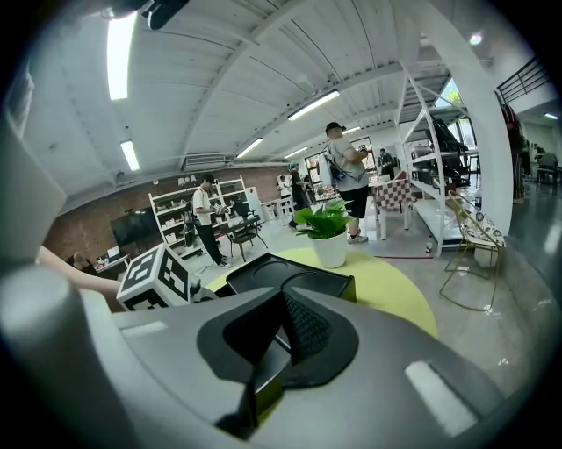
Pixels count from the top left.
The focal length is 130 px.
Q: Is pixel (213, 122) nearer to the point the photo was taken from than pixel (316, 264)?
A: no
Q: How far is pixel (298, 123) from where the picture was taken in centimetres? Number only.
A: 310
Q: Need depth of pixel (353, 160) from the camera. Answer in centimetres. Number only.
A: 127
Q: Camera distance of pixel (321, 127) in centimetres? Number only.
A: 357
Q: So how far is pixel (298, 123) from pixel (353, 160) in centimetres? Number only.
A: 274
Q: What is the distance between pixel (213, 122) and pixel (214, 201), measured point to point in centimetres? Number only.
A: 236
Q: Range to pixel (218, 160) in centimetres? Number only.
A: 363
